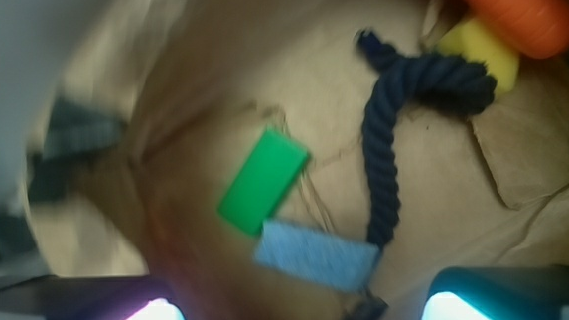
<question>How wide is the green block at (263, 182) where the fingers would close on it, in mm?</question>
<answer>31 mm</answer>
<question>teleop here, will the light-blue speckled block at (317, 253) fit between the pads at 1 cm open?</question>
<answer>Nope</answer>
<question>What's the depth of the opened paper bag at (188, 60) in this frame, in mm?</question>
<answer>177 mm</answer>
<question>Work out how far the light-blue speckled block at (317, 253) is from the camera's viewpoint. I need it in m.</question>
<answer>0.170 m</answer>
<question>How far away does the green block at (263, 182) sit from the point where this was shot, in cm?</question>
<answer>19.0 cm</answer>
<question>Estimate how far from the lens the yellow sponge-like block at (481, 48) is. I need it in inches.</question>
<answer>6.3 in</answer>
